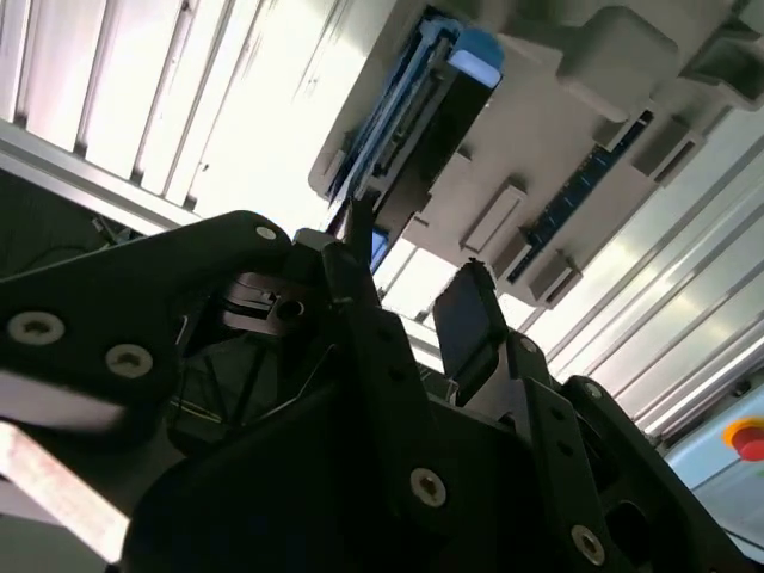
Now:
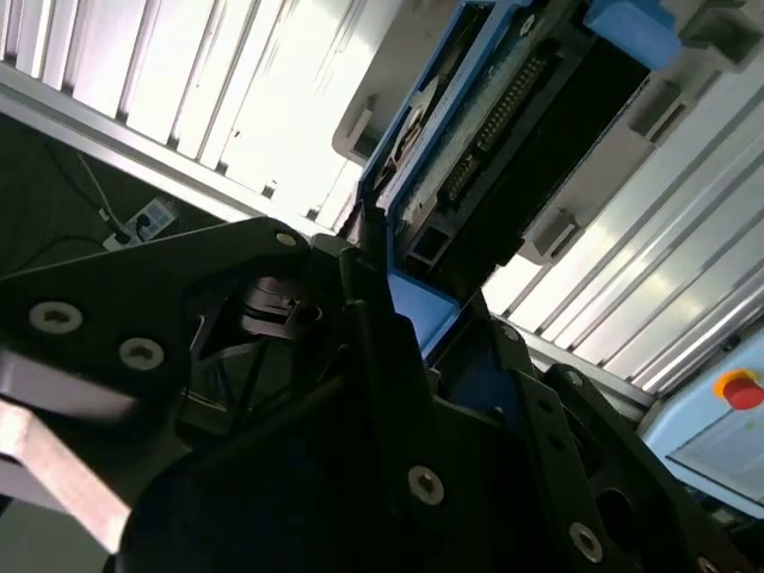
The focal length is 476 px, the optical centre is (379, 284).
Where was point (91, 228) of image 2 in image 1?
[82, 238]
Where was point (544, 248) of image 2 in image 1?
[540, 293]
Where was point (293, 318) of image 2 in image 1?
moved
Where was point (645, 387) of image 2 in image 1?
[649, 428]
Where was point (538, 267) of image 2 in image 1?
[534, 309]
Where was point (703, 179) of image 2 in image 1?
[712, 218]
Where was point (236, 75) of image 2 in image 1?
[203, 106]
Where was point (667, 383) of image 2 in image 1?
[673, 425]
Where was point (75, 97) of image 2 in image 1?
[29, 129]
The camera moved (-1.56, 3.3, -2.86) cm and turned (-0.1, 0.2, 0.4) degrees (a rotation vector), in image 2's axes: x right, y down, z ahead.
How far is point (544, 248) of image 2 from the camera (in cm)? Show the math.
Same point in image 1: (540, 293)
Lens distortion: small
With the camera's turn undone = (540, 293) rotated by (0.1, -0.2, -0.4) degrees = (538, 291)
Shift in y = 291 - 248 = 43 px
Pixels from centre = 291 - 284 = 7 px
Depth = (focal length * move down - pixels from centre * move ahead) / shift = (476 * 3.3 - 7 * (-2.86)) / 43 = (1570.8 - (-20.02)) / 43 = 1590.82 / 43 = 37.0 cm
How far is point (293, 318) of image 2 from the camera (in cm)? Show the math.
Same point in image 1: it moved, so can't triangulate
Estimated depth ≈ 10.7 cm
